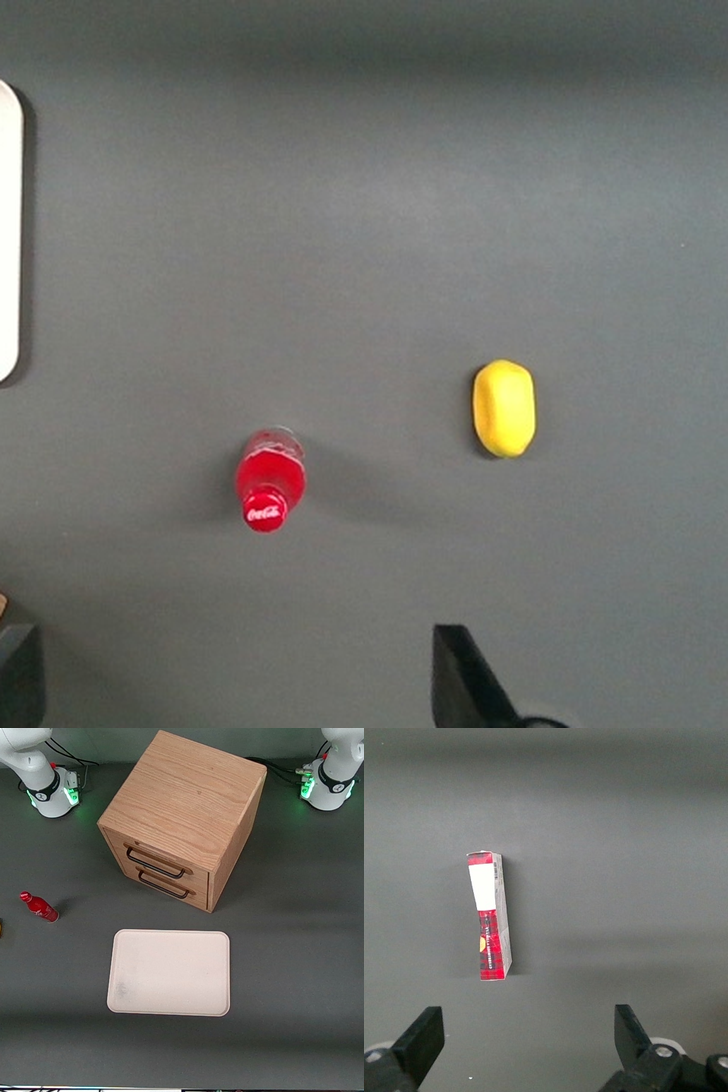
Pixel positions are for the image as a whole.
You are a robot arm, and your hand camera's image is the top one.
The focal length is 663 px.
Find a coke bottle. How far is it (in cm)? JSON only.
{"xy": [270, 482], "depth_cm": 46.3}
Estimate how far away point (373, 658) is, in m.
0.629
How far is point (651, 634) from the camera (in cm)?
62.1
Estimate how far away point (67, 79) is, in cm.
56.8
